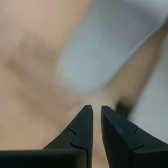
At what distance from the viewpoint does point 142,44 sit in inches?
15.45

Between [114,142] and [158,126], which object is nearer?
[114,142]

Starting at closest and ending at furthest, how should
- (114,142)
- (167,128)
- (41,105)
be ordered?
(114,142)
(167,128)
(41,105)

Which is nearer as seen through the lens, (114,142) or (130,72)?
(114,142)

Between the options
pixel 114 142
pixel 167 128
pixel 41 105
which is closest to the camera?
pixel 114 142

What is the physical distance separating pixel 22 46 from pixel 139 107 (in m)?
0.332

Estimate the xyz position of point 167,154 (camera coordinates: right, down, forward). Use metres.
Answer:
(0.020, 0.017, 0.041)

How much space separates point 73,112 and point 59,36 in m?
0.196

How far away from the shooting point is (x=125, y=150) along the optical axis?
0.221ft

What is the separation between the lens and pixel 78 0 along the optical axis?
0.427 metres

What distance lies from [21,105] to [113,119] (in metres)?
0.420

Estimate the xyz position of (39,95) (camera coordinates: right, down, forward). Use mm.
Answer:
(-116, 29, 450)

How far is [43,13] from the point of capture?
0.447 metres

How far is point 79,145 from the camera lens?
6.1 cm

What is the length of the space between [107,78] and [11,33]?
290 mm

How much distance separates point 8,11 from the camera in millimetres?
470

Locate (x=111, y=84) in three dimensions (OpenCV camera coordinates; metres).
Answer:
(0.064, 0.000, 0.409)

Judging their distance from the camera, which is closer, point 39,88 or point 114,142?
point 114,142

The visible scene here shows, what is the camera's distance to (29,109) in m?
0.456

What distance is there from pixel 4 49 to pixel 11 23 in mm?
72

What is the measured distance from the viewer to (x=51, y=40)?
442 millimetres

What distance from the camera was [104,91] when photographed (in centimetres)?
41.4

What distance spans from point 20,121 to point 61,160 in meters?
0.466
